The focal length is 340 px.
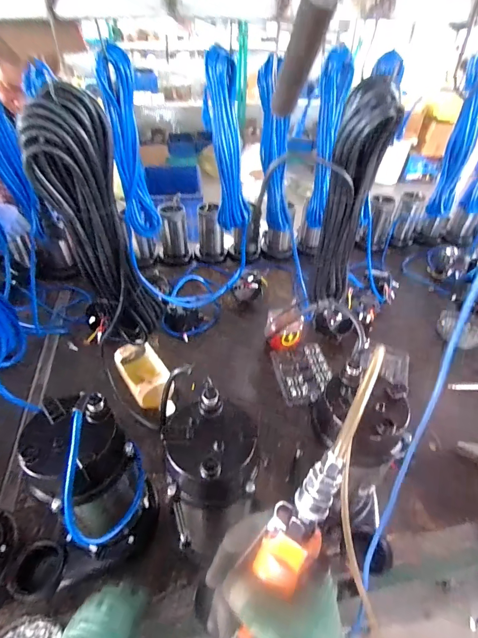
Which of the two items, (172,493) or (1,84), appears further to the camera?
(1,84)

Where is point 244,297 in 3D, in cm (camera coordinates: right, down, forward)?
(1.8, -6.9, 109.9)

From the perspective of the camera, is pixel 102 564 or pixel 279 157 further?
pixel 279 157

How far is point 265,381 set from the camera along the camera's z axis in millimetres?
895

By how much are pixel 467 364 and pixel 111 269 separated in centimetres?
96.8

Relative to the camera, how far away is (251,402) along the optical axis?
0.842 meters

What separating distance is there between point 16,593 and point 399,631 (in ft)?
4.356

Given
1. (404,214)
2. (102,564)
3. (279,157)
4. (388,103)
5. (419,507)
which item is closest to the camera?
(388,103)

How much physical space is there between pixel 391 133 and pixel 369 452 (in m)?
0.401

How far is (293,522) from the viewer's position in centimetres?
25.1

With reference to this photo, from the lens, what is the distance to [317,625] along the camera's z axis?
0.834ft

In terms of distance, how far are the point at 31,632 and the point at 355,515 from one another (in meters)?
0.543

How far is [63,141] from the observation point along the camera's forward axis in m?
0.336

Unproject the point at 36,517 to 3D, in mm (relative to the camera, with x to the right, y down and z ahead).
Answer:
(-331, 324, 559)

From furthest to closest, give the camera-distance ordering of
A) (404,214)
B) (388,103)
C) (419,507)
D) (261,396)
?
(404,214) > (261,396) > (419,507) > (388,103)

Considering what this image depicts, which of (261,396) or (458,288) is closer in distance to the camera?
(261,396)

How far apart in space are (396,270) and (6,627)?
1.393 m

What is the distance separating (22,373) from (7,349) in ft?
1.664

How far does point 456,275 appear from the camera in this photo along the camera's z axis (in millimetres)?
1178

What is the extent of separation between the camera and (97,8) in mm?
321

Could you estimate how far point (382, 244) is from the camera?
1.319m

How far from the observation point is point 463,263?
1178mm

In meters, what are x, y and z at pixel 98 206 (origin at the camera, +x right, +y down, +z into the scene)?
(-0.163, -0.131, 0.396)
